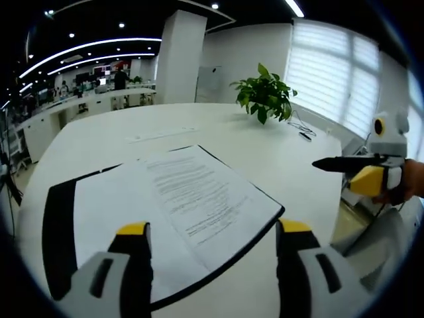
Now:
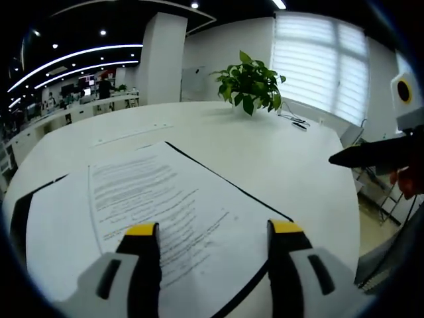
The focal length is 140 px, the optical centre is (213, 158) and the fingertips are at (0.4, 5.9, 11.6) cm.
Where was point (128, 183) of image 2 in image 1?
[179, 176]
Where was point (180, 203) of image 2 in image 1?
[218, 190]
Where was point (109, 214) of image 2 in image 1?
[171, 196]
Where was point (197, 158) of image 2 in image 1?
[224, 160]
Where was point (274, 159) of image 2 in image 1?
[279, 166]
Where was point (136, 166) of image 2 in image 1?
[181, 164]
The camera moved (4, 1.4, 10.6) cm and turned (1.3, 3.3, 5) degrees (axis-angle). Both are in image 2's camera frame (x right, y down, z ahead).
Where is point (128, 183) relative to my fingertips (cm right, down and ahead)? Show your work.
In image 1: (179, 176)
Lens distortion: too large to triangulate
Depth by eye: about 17.3 cm
Right of the camera: about -12.2 cm
Down from the camera: about 3.5 cm
Offset = (right, down, depth) - fingertips = (-12.2, 3.5, 17.3) - (0.4, 5.9, 11.6) = (-12.6, -2.4, 5.7) cm
Between the fingers? no
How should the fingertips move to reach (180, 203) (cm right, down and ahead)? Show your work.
In image 1: (218, 190)
Lens distortion: too large to triangulate
Depth by eye: about 15.6 cm
Right of the camera: about -3.9 cm
Down from the camera: about 5.3 cm
Offset = (right, down, depth) - fingertips = (-3.9, 5.3, 15.6) - (0.4, 5.9, 11.6) = (-4.3, -0.6, 4.0) cm
Between the fingers? no
